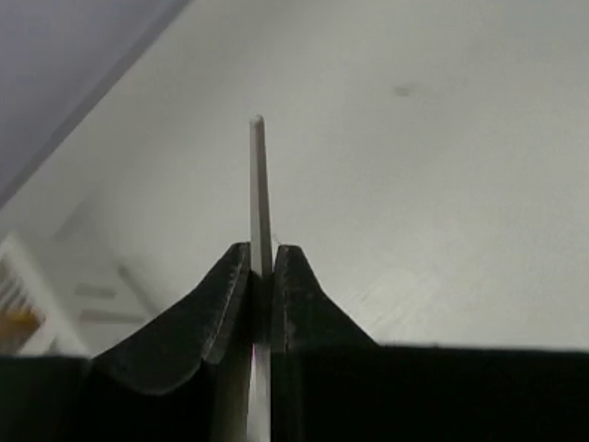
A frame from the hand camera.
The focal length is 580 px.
I'm trying to tell which is farther from the camera, the point at (133,121) or the point at (390,14).

The point at (133,121).

Which one's nearer, the point at (9,244) or the point at (182,351)?

The point at (182,351).

What is the distance between the camera and the point at (549,142)?

43.6 cm.

Estimate the distance between the camera and the point at (513,319).

42.4 cm.

